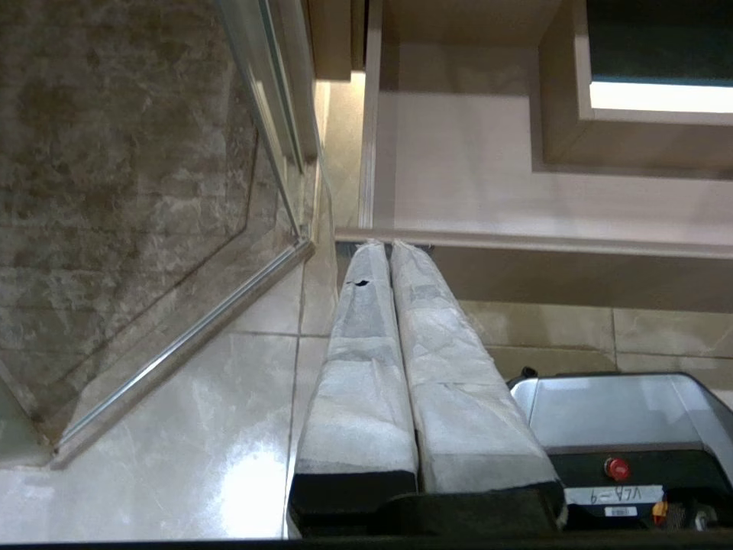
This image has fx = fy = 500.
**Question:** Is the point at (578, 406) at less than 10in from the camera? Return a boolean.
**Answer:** False

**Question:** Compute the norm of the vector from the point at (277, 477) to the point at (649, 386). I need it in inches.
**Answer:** Around 23.3in

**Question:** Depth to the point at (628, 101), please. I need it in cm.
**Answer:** Around 80.3cm

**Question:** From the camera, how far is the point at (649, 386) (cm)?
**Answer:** Around 66.9cm

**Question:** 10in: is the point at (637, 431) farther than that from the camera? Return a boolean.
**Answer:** True

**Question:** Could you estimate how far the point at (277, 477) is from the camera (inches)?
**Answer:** Around 33.1in

